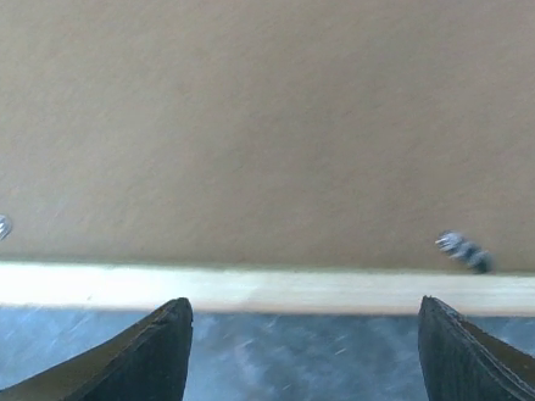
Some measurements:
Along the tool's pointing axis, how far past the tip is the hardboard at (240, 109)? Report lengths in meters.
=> roughly 0.089 m
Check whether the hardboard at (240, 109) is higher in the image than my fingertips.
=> yes
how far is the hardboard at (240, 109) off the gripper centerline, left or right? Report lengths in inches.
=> 1.0 in left
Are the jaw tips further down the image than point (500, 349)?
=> no
